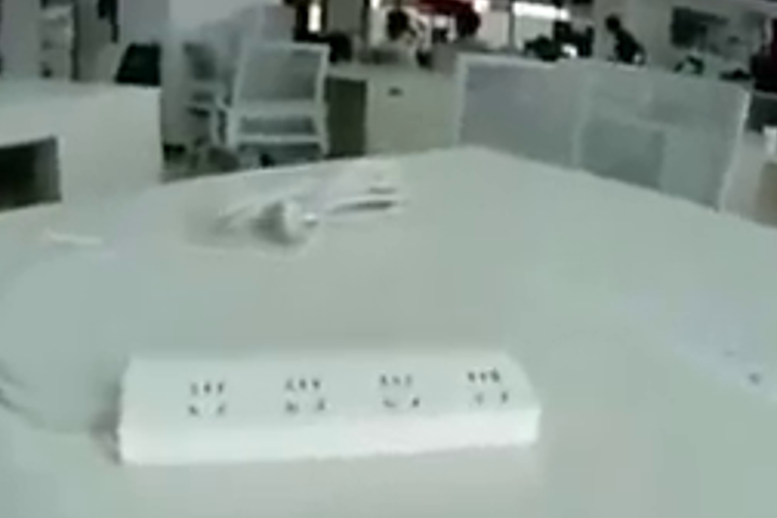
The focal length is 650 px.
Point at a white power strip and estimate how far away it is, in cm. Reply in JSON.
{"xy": [294, 405], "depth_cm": 29.3}
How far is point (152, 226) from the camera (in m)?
0.638
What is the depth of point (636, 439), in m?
0.316
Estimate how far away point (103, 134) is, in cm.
208.7
